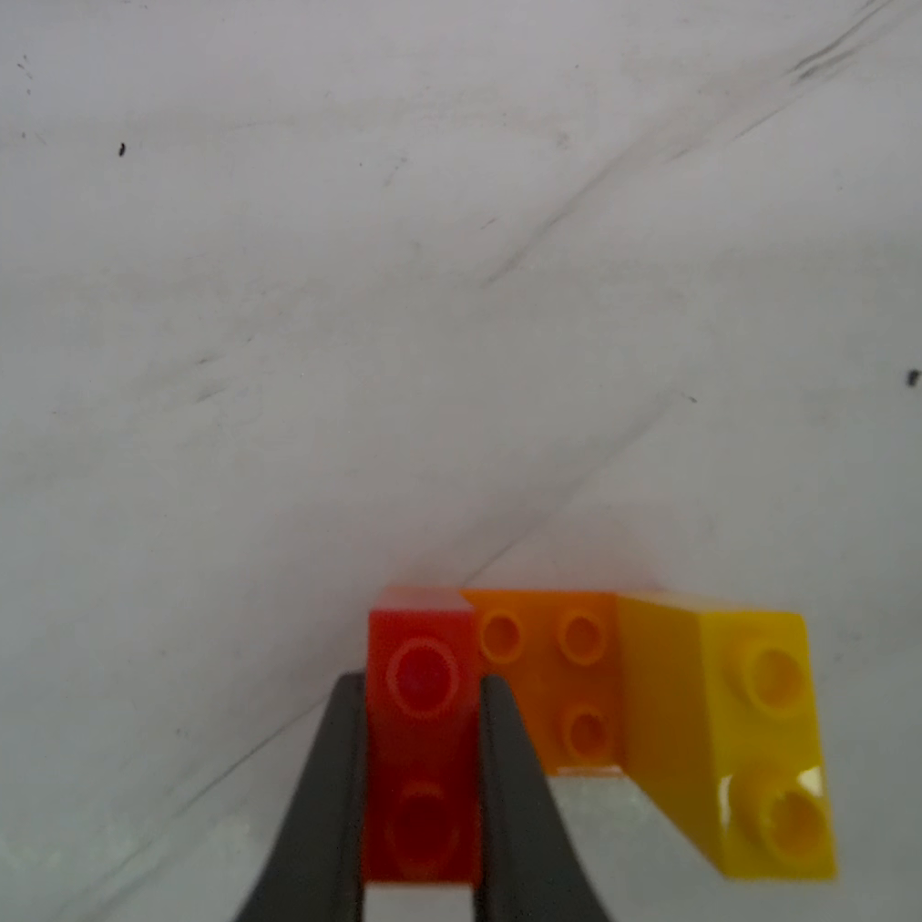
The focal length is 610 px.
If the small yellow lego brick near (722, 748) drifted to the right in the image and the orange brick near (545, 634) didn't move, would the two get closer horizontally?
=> no
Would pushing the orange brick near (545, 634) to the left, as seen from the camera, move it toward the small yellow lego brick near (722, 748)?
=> no
